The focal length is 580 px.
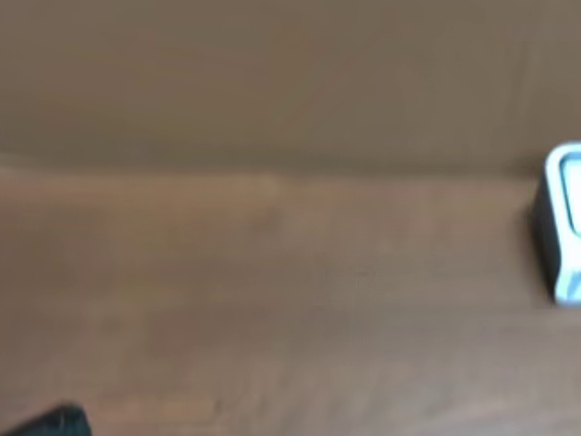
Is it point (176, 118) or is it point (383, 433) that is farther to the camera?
point (176, 118)

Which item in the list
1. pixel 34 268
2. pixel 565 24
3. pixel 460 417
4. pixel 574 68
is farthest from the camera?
pixel 34 268

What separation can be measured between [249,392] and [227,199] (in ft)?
0.675

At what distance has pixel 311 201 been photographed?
0.588 metres

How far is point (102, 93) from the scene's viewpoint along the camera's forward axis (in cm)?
63.6

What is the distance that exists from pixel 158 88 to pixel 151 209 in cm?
12.4

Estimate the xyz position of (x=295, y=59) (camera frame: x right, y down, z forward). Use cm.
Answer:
(0.7, -14.9, 55.7)

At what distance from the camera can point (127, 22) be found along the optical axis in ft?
1.842

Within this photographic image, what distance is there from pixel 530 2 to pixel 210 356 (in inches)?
15.66

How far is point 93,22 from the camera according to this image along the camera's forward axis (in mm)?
569

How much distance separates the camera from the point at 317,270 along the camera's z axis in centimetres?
53.4

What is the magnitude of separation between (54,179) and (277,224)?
23.5cm

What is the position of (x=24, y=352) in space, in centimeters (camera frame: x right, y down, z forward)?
(-21.3, 11.1, 51.0)

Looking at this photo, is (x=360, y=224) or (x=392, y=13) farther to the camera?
(x=360, y=224)

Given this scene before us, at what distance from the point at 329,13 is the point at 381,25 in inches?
1.83

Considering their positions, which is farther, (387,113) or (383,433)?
(387,113)

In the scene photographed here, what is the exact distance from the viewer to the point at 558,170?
485 mm

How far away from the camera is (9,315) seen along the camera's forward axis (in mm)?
534

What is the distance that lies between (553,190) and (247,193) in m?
0.295

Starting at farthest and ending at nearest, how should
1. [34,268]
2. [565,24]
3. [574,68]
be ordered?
[34,268] → [574,68] → [565,24]

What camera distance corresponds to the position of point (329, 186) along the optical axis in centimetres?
59.9

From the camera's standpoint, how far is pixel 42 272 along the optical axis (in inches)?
22.02

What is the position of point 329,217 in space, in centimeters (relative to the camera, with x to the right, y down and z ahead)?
(4.0, -0.1, 57.3)
